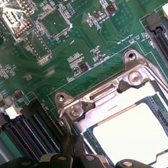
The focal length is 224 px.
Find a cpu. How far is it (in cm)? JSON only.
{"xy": [134, 132], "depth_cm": 15.2}
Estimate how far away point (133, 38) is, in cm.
14.3
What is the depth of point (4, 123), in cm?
15.7
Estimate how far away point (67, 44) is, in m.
0.153
